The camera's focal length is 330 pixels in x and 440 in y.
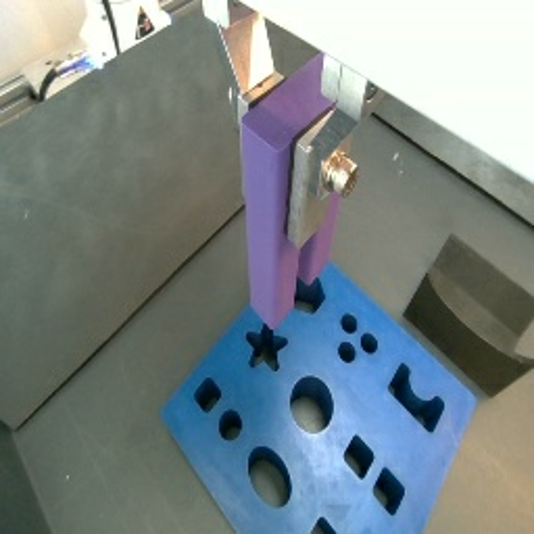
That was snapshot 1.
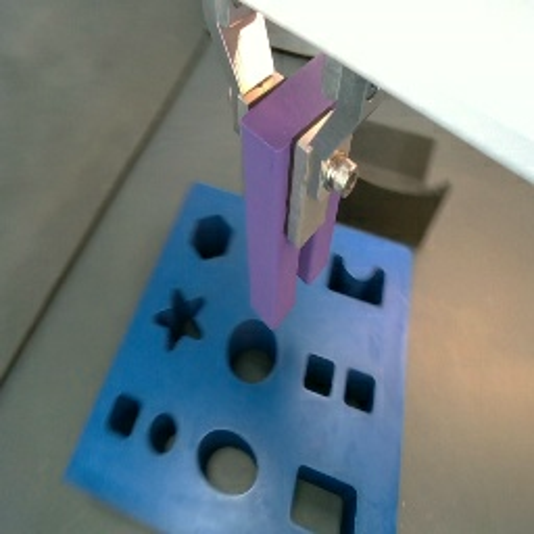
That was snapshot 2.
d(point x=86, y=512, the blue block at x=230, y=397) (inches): 6
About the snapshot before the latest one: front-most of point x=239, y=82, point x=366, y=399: point x=239, y=82
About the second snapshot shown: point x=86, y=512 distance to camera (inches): 10
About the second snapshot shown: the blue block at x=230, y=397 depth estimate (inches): 10
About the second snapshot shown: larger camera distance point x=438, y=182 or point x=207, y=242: point x=438, y=182
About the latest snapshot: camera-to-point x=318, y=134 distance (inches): 5
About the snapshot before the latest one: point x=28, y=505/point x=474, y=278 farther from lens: point x=474, y=278
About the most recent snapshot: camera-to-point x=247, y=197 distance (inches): 6
